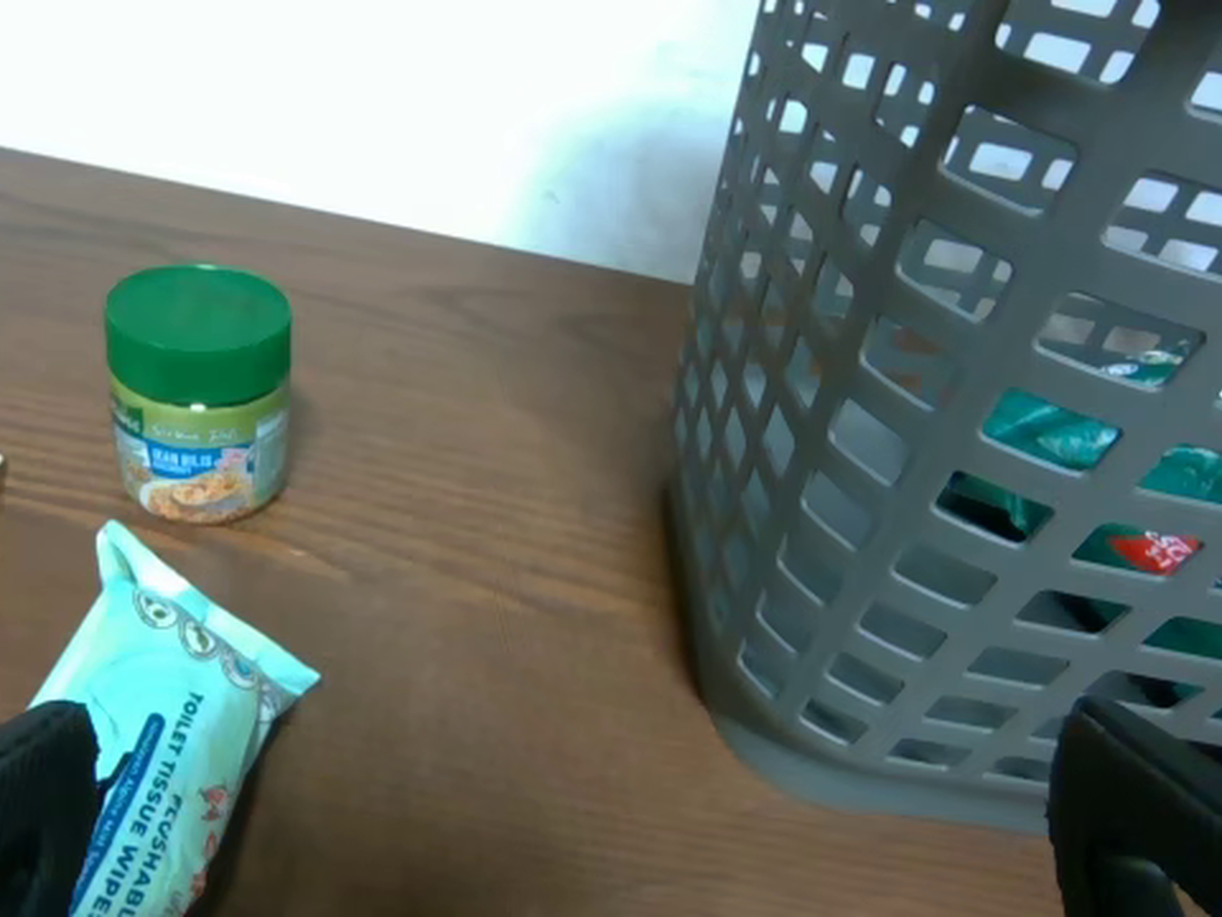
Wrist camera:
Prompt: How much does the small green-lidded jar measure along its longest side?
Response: I make the small green-lidded jar about 9.9 cm.

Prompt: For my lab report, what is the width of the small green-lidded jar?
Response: It's about 6.1 cm across.

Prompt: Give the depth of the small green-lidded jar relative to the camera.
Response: Around 29.7 cm.

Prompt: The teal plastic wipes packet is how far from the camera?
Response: That's 22.4 cm.

